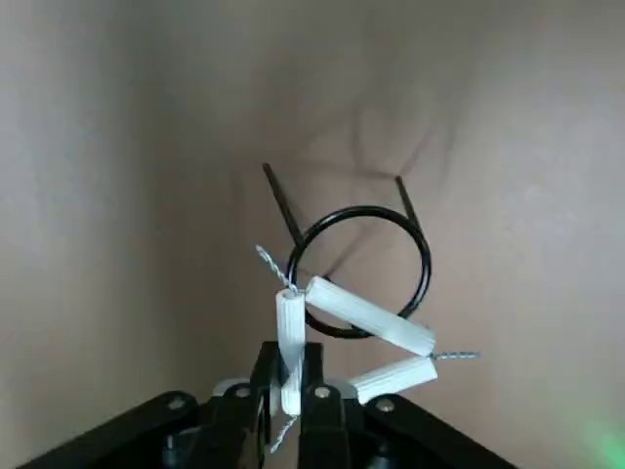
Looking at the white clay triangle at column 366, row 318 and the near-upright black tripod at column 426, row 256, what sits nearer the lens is the white clay triangle.
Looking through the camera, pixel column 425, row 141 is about 31.4 cm away.
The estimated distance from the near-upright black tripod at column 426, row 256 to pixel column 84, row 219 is 27.7 cm.
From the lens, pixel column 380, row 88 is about 29.4 cm away.
